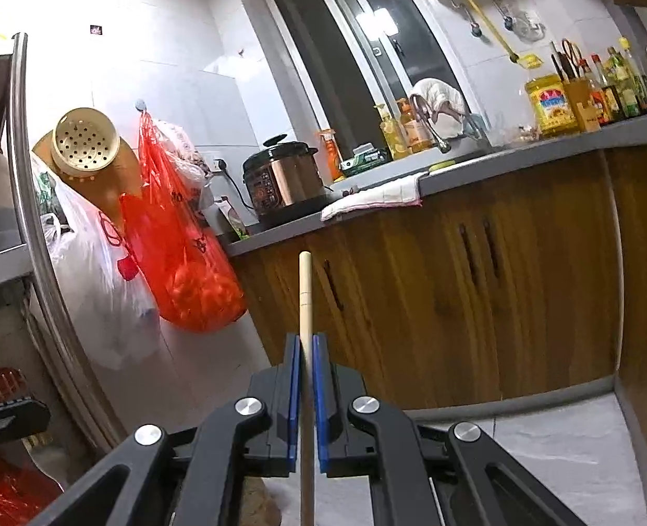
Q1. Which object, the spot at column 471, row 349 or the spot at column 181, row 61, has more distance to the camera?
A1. The spot at column 181, row 61.

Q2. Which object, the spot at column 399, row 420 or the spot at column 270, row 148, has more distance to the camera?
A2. The spot at column 270, row 148.

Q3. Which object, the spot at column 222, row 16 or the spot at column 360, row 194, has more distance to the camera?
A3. The spot at column 222, row 16.

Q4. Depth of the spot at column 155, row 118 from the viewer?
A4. 93 cm.

